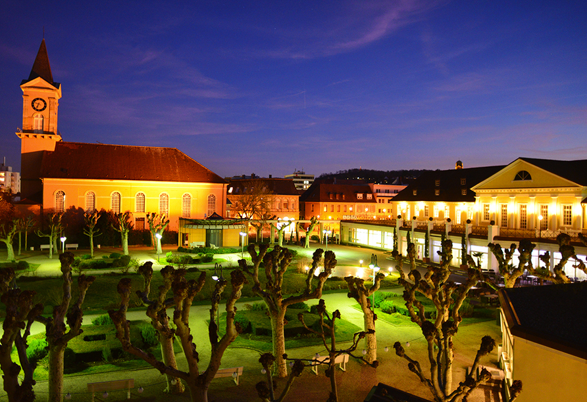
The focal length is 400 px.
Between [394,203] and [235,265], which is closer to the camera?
[235,265]

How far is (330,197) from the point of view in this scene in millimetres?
66750

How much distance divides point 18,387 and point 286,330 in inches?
418

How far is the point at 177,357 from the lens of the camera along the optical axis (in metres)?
14.3

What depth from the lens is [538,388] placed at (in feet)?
29.0

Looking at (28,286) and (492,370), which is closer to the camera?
(492,370)

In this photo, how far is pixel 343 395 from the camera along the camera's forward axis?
11531 millimetres

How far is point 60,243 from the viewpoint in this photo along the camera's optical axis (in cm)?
4047

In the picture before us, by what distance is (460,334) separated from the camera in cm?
1705

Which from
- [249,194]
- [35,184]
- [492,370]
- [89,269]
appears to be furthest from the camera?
[249,194]

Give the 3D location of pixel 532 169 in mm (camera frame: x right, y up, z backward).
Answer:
(18982, 2487, -31688)

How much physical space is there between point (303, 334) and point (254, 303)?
5.27m

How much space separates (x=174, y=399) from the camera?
1109 cm

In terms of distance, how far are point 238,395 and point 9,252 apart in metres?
29.9

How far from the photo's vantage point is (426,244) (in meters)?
36.8

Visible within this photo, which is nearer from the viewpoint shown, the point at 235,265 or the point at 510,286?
the point at 510,286

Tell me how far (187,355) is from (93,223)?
38.2 m

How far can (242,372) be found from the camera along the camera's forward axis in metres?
12.6

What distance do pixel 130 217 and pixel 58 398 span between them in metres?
40.1

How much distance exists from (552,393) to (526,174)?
27870 mm

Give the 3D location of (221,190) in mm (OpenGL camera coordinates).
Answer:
(-9573, 1443, -52906)

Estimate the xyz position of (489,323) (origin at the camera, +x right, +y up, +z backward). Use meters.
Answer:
(9.22, -5.78, -18.75)

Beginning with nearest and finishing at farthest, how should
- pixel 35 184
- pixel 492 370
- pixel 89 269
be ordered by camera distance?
pixel 492 370
pixel 89 269
pixel 35 184
